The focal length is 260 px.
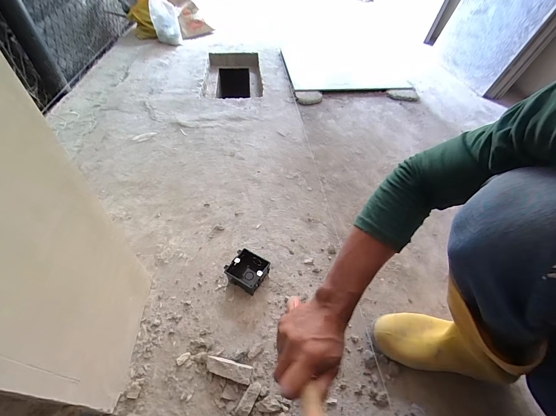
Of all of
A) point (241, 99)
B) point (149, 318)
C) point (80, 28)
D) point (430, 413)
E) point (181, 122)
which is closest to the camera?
point (430, 413)

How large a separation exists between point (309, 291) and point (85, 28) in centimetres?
191.8

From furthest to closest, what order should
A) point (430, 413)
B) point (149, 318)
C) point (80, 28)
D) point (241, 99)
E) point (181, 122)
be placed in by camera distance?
point (80, 28) > point (241, 99) > point (181, 122) > point (149, 318) > point (430, 413)

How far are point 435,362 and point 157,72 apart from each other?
1.644 meters

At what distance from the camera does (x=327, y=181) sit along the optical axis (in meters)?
0.865

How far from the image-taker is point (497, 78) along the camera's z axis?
1.261 meters

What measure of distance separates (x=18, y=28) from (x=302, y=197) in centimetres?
131.1

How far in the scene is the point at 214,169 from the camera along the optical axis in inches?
35.09

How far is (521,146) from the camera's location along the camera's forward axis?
230 millimetres

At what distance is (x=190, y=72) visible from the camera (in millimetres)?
1433

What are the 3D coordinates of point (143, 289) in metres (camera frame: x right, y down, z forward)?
(-0.284, 0.172, 0.552)

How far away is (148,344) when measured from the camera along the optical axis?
1.694 ft

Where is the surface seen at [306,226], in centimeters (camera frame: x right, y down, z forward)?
(8.2, 5.1, 74.0)

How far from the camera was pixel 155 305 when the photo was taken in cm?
57.0

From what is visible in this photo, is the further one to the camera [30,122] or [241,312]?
[241,312]

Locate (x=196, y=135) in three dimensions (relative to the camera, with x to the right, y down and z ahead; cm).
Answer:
(-31.8, -28.4, 102.0)

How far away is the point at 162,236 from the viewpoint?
0.709m

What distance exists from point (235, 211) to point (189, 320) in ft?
1.064

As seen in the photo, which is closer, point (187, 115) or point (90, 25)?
point (187, 115)

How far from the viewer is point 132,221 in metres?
0.742

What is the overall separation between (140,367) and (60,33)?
1.637 metres

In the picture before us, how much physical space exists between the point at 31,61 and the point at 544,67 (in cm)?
219.9
